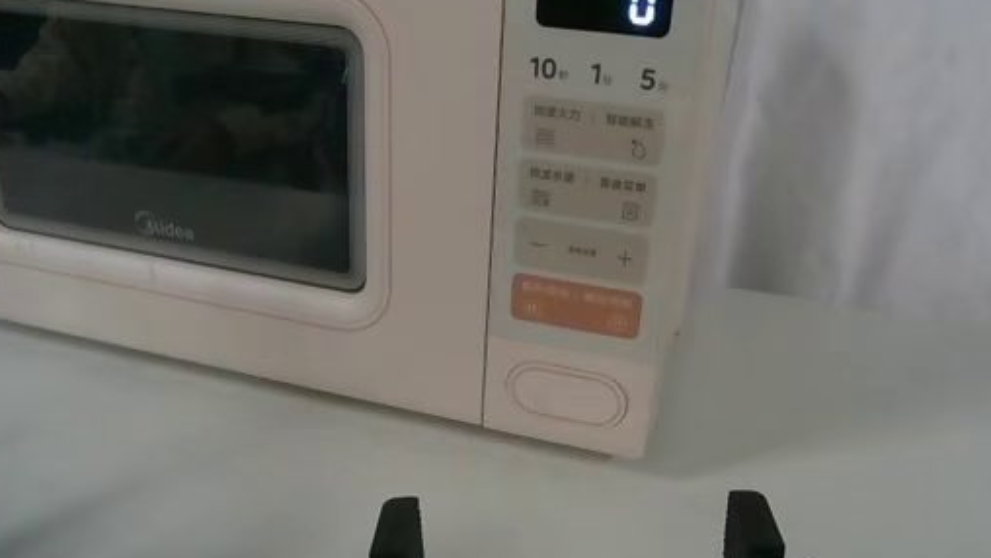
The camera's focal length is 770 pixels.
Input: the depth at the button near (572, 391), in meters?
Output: Close to 0.357 meters.
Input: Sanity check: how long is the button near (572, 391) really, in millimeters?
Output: It comes to about 56 millimeters.
